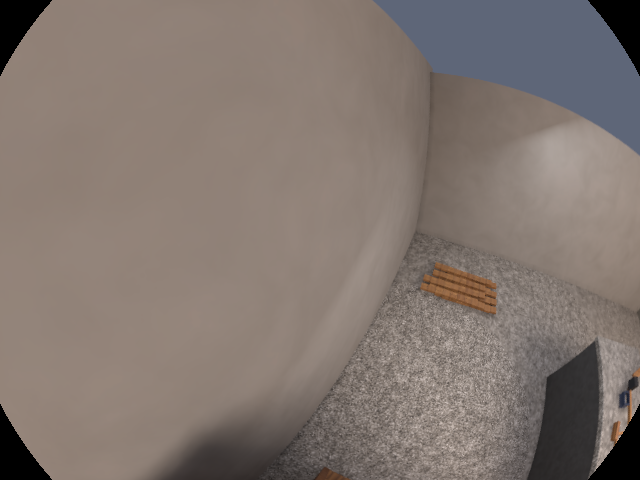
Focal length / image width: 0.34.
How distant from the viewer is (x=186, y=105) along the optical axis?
0.218 m

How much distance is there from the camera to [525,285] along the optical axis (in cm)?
192.5

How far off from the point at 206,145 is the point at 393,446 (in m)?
1.982

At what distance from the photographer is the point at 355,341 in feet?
5.314

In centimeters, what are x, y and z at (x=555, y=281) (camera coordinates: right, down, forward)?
(351.4, 61.9, 180.0)

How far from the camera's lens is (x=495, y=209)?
7.048 feet

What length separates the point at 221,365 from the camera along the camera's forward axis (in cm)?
41.1

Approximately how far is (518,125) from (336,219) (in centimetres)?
258.7

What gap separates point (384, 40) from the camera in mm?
632

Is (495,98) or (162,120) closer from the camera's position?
(162,120)

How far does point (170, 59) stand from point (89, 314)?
0.357 metres

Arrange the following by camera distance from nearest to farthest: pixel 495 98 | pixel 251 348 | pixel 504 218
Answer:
pixel 251 348
pixel 495 98
pixel 504 218

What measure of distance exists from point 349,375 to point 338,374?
119 millimetres

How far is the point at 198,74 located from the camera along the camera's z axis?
0.686ft

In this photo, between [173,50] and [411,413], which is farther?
[411,413]

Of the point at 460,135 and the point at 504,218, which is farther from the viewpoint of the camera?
the point at 504,218

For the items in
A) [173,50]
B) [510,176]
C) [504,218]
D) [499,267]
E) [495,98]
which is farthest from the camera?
[499,267]

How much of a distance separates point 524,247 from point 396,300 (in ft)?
6.955

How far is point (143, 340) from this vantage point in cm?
24.1

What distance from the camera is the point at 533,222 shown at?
1.846 metres

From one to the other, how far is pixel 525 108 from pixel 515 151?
546 mm

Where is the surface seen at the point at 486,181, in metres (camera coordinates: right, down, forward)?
(2.056, -0.723, 2.057)

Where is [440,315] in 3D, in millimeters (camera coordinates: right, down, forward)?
(1251, 784, 1916)
